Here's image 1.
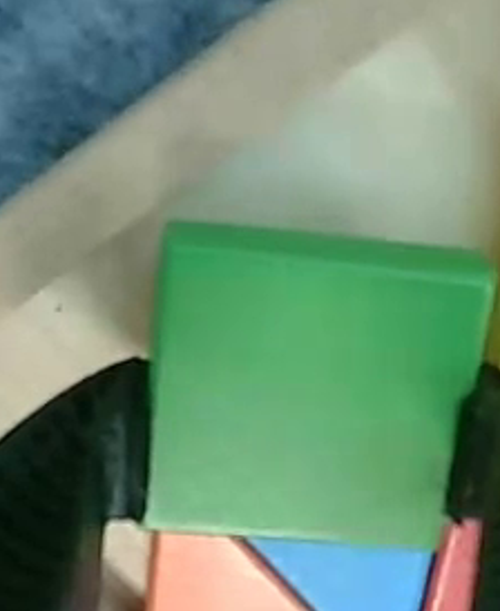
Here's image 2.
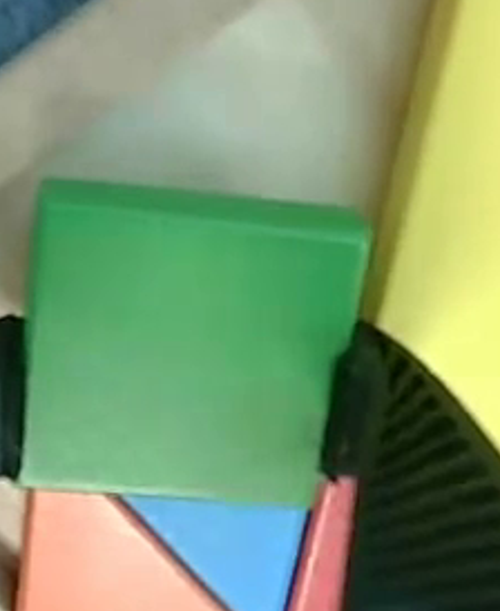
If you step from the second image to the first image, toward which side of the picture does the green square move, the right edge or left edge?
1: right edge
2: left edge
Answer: 1
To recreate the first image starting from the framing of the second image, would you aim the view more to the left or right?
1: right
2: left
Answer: 2
